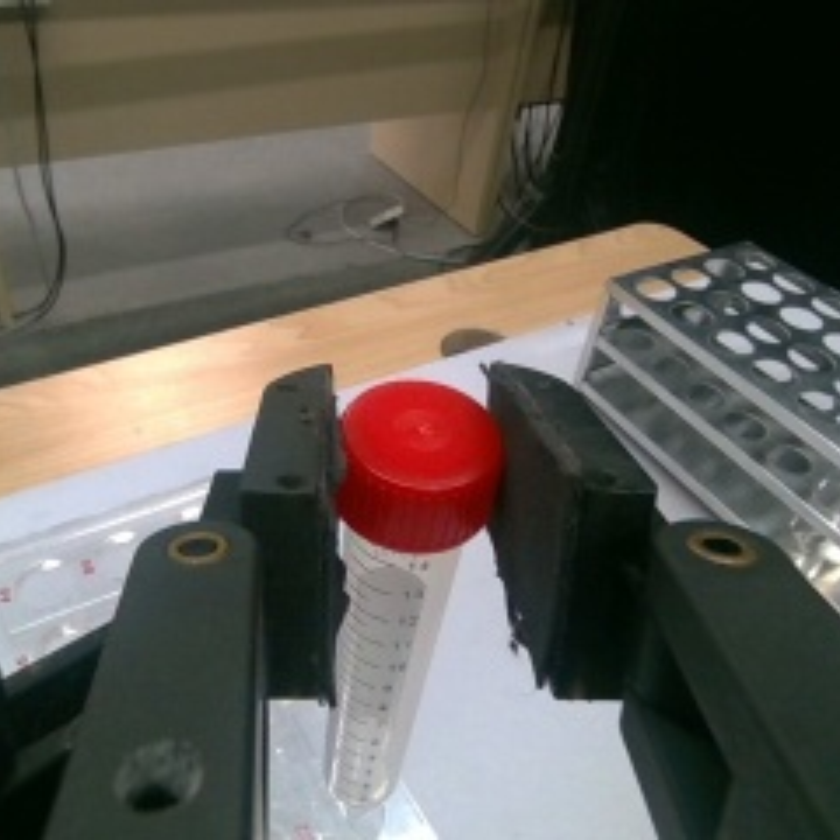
I want to know how far the red cap at (421,442) is from the camera.
(A) 10.1 centimetres
(B) 16.4 centimetres
(C) 26.7 centimetres
(A)
Measure the width of the red cap at (421,442) from the image.
2.0 centimetres
